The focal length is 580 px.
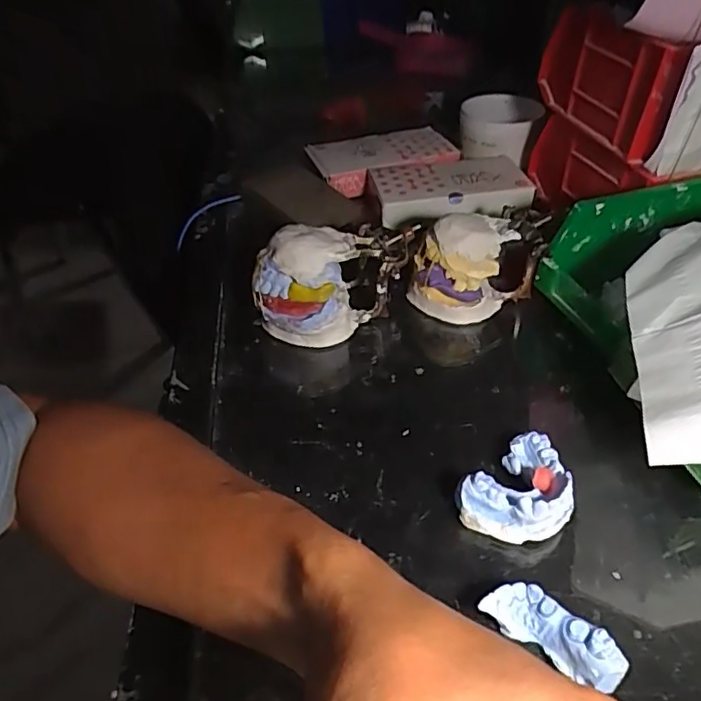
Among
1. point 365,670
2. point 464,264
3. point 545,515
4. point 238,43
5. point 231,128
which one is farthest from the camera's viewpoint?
point 238,43

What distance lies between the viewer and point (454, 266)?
43.4 cm

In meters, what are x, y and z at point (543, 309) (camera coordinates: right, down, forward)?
(0.158, -0.033, 0.470)

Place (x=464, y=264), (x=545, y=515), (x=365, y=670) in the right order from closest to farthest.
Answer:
(x=365, y=670), (x=545, y=515), (x=464, y=264)

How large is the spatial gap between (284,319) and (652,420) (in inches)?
9.91

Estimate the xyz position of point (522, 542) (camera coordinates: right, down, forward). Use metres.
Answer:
(0.093, 0.104, 0.312)

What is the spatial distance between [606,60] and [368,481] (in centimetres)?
41.0

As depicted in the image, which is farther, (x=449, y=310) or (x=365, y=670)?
(x=449, y=310)

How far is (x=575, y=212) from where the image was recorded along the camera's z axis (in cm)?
41.6

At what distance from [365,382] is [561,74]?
0.372 m

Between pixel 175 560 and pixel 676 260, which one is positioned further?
pixel 676 260

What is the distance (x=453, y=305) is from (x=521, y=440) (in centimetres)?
14.3

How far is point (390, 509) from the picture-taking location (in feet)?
1.094

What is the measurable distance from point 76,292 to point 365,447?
69.12 inches

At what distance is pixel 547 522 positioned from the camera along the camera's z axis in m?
0.306

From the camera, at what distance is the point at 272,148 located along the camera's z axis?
0.816m

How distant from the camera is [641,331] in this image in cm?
32.6

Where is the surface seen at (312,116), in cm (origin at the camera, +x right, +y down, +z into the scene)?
(-5.3, -32.7, 80.6)

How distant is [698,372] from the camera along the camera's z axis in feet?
0.949

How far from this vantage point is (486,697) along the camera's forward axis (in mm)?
156

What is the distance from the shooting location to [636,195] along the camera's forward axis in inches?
16.66

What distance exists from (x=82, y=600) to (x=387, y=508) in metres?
1.011

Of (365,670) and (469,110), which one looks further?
(469,110)
